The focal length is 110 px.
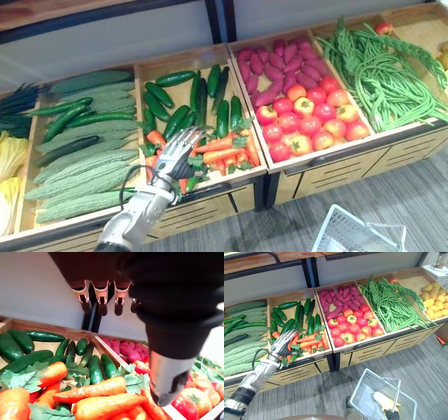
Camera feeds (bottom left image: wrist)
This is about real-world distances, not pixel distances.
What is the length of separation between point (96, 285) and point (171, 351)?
113mm

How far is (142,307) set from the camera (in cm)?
6.2

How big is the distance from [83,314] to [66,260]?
0.57 m

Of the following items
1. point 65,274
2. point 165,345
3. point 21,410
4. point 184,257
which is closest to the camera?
point 184,257

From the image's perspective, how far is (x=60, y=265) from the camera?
0.07 metres

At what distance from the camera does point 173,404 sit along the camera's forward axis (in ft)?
0.67

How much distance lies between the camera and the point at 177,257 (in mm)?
40

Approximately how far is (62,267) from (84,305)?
0.305 ft

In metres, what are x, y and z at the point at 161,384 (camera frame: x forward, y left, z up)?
(0.077, -0.034, -0.033)

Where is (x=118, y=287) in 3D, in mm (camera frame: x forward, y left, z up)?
(141, -5, 68)

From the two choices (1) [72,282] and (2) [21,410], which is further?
(2) [21,410]

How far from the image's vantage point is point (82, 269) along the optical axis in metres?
0.07

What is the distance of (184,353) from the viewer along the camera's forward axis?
6.0 centimetres

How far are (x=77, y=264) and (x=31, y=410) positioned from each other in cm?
18.0

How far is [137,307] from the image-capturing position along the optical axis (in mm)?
67

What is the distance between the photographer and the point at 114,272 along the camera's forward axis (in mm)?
67

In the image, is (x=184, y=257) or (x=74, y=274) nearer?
(x=184, y=257)

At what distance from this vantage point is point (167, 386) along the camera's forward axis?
0.07 meters

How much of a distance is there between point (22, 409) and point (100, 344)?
0.34 m

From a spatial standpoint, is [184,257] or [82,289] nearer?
[184,257]

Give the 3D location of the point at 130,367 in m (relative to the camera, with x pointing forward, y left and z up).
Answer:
(0.298, -0.044, -0.079)

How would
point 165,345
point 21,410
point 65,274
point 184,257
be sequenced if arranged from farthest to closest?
point 21,410 → point 65,274 → point 165,345 → point 184,257
